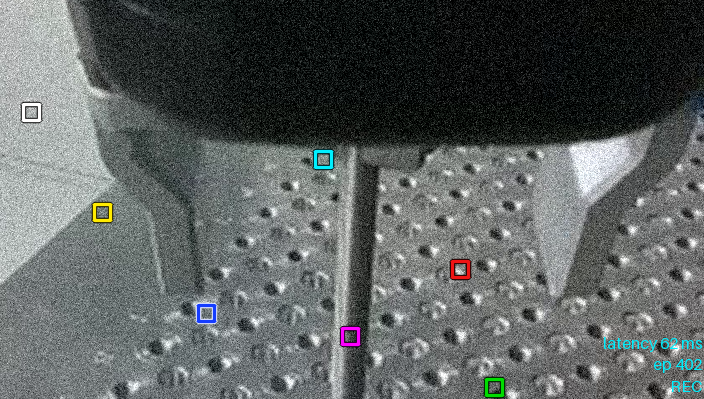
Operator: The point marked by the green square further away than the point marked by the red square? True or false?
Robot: False
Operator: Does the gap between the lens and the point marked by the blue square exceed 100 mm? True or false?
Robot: True
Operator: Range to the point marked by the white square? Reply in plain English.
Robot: The point marked by the white square sits 1591 mm from the camera.
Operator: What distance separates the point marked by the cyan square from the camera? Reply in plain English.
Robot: The scene depth at the point marked by the cyan square is 400 mm.
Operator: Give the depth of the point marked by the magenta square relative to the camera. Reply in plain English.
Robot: The camera sees the point marked by the magenta square at a depth of 227 mm.
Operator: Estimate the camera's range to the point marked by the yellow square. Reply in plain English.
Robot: Seen from the camera, the point marked by the yellow square lies at a depth of 362 mm.
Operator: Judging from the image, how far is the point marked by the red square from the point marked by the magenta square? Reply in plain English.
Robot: The real-world distance between the point marked by the red square and the point marked by the magenta square is approximately 124 mm.
